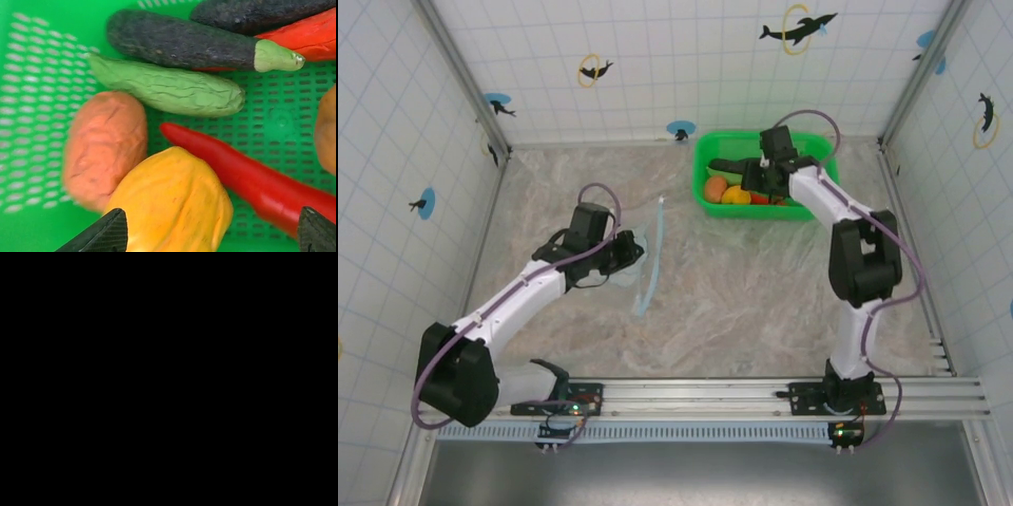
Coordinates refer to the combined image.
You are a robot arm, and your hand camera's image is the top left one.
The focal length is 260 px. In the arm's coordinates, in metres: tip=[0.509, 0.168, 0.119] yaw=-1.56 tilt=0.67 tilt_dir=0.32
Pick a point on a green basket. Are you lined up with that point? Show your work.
Green basket: at (29, 51)
Where the gripper would land if lowered vertically: (240, 200)
Gap right in the image ≈ -0.136 m
Gap up in the image ≈ 0.099 m
Image right, in the arm's axes = (cos(yaw), sin(yaw)) = (cos(-1.56), sin(-1.56)) = (0.011, -1.000)
Image up, in the arm's axes = (-sin(yaw), cos(yaw)) = (1.000, 0.011)
Move = gap right * image right + gap up * image up = -0.136 * (0.011, -1.000) + 0.099 * (1.000, 0.011) = (0.098, 0.137) m
Goal = tip + move = (0.509, 0.168) + (0.098, 0.137) = (0.607, 0.305) m
Distance to move = sqrt(0.098^2 + 0.137^2) = 0.168 m
Lined up (within 0.02 m)? 0.168 >= 0.02, so no
